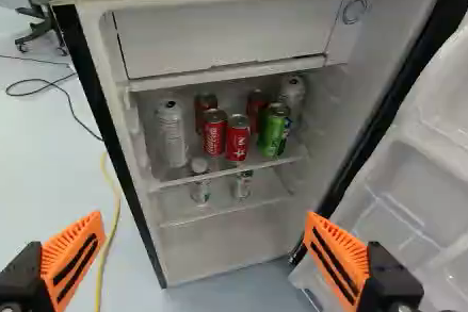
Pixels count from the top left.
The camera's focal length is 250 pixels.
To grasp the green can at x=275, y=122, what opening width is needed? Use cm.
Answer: 6.0cm
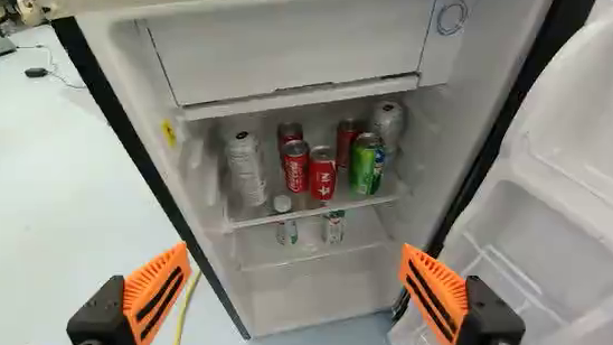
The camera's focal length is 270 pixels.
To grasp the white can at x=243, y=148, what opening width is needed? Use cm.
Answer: 6.2cm
